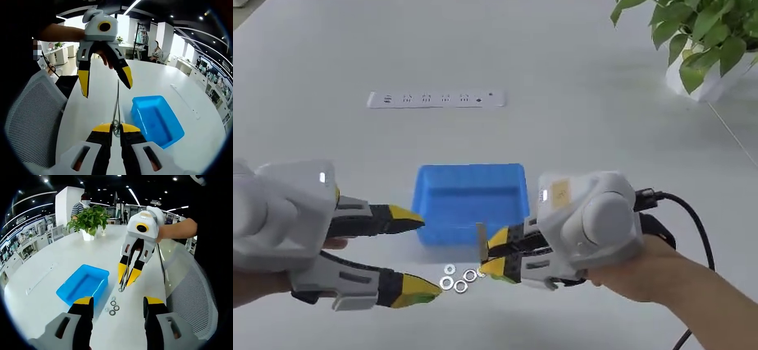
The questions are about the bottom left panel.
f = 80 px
The camera is separated from the spot at (148, 236) by 16.3 cm.
The distance from the camera to the spot at (145, 268) comes out to 37.3 cm.
From the camera's viewpoint, the closer of the spot at (166, 269) and the spot at (110, 281) is the spot at (110, 281).
From the lens, the spot at (75, 296) is about 22.0 cm away.
The 3D distance between the spot at (166, 269) and the spot at (110, 281) comes to 30.1 cm.
The z-distance from the camera to the spot at (74, 274) is 24.8 cm.
Straight-line distance, the spot at (148, 236) to the spot at (74, 274): 26.7 cm.
The photo places the spot at (80, 245) at a depth of 59.7 cm.
